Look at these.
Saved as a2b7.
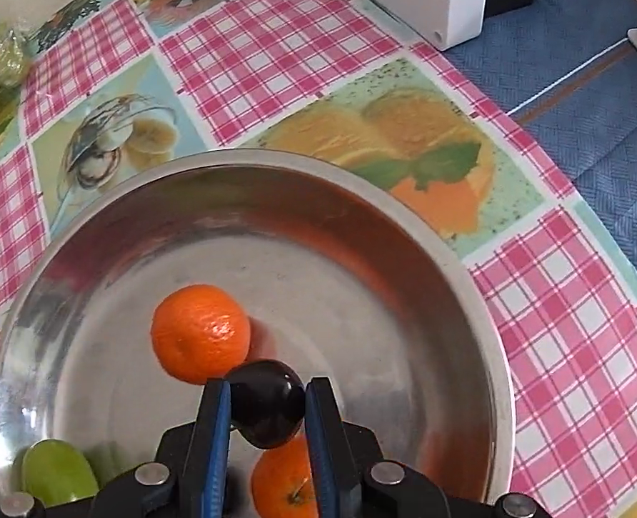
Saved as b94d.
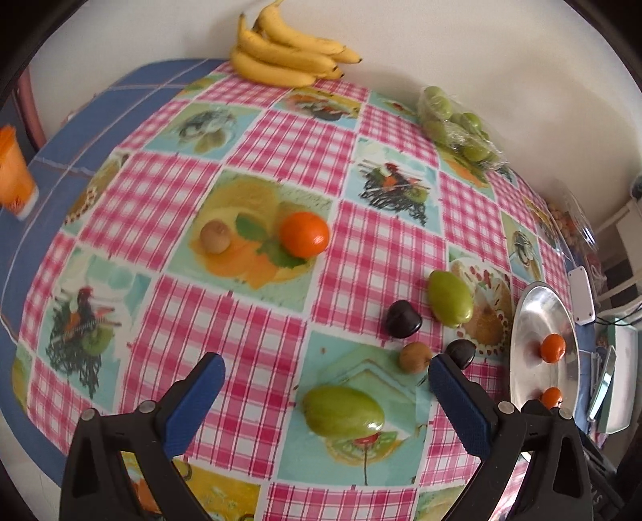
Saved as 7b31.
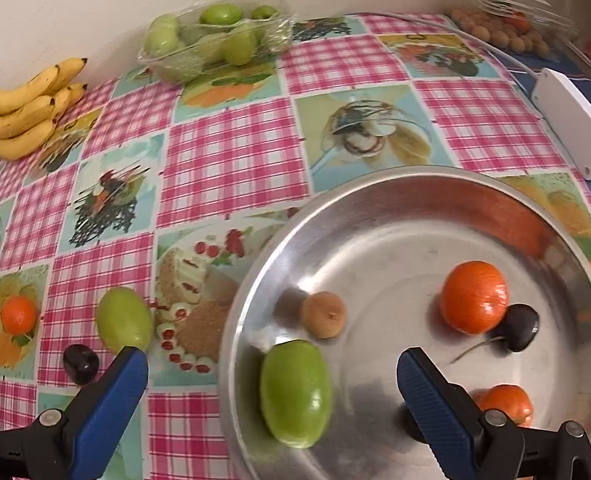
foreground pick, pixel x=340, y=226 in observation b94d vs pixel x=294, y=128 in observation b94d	pixel x=340, y=226 in observation b94d
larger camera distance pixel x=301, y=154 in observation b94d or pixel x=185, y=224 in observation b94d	pixel x=301, y=154 in observation b94d
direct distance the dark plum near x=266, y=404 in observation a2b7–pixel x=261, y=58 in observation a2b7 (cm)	21
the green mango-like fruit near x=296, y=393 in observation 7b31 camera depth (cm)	14
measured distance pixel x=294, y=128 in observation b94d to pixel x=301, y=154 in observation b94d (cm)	5
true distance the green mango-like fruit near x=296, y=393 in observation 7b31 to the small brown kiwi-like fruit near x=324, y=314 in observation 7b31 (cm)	4
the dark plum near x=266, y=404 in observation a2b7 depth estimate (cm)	12
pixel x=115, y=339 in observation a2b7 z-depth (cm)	20
